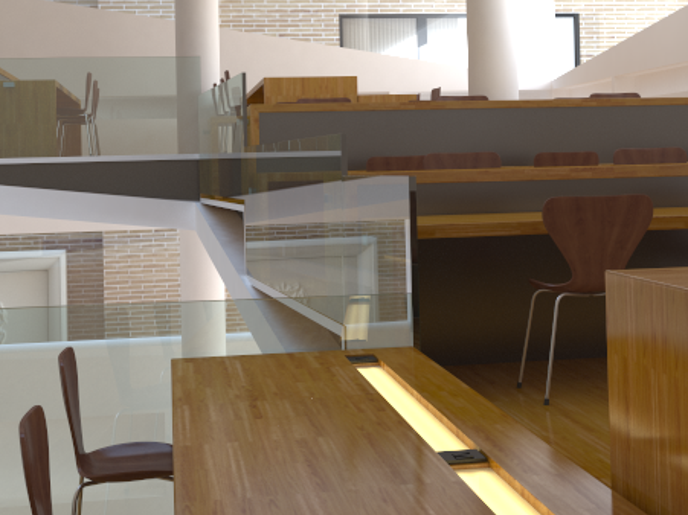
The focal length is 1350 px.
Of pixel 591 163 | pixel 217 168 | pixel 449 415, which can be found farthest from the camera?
pixel 217 168

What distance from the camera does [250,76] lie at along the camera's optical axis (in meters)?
15.1

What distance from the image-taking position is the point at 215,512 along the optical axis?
236 cm

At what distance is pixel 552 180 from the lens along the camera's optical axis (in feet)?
18.1

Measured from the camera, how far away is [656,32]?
39.7ft

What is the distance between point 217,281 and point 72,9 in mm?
3698

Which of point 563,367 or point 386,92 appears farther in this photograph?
point 386,92

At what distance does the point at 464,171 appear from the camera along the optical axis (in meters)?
5.47

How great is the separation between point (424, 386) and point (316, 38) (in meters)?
12.2

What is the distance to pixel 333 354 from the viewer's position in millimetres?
4236

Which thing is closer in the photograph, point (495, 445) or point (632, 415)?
point (632, 415)

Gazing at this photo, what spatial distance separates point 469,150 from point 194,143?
119 inches

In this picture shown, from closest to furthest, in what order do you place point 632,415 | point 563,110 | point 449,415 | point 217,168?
point 632,415 → point 449,415 → point 563,110 → point 217,168

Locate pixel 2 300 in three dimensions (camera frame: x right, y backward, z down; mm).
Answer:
(-3725, -15168, 457)

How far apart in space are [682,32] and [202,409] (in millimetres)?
9065

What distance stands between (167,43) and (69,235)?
93.8 inches

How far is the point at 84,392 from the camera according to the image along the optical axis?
4.33m

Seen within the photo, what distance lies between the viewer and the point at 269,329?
14.3 feet

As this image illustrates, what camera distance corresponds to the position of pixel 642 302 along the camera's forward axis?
89.1 inches

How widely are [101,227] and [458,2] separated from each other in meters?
4.82

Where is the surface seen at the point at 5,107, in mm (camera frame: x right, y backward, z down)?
(-2583, -10452, -1154)

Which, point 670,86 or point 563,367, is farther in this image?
point 670,86

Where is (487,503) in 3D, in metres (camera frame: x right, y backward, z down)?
(0.26, -2.43, 0.43)
